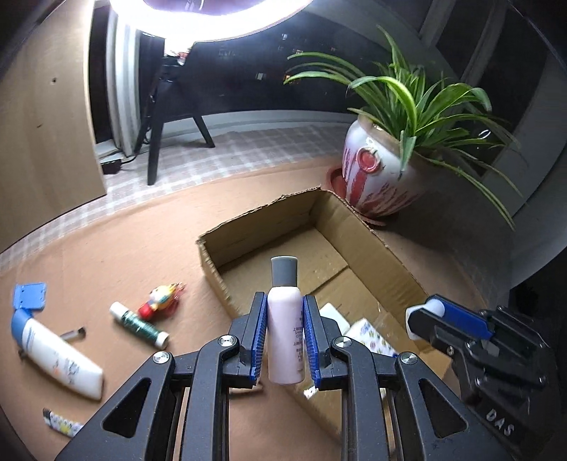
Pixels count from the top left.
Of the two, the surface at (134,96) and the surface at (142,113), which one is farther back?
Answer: surface at (142,113)
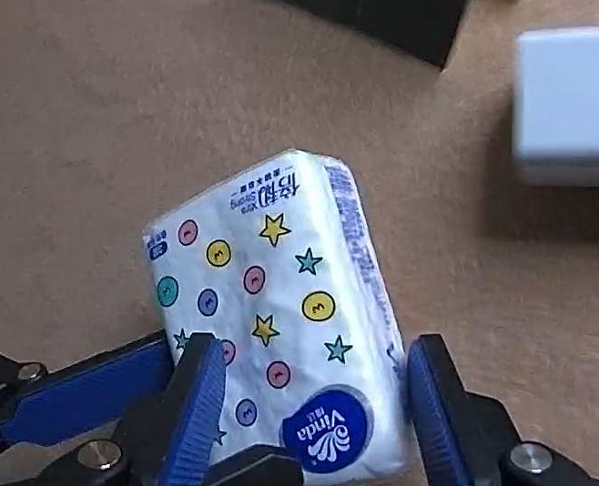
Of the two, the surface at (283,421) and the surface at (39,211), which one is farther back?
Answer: surface at (39,211)
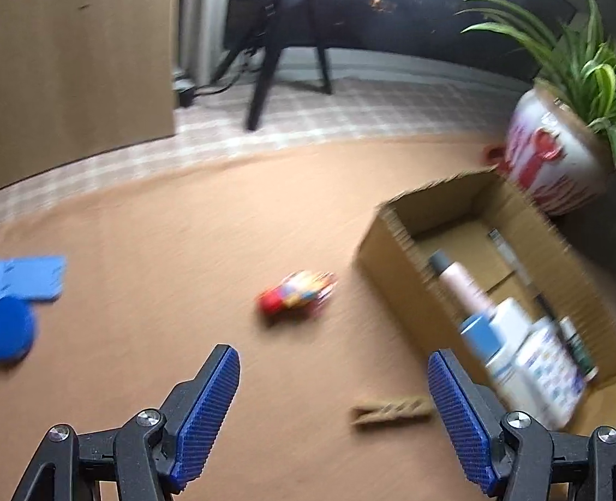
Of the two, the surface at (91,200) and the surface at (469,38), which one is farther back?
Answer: surface at (469,38)
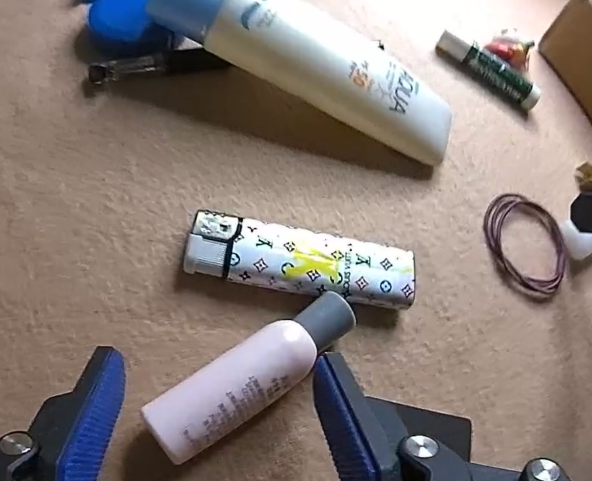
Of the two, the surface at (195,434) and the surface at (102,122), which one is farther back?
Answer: surface at (102,122)
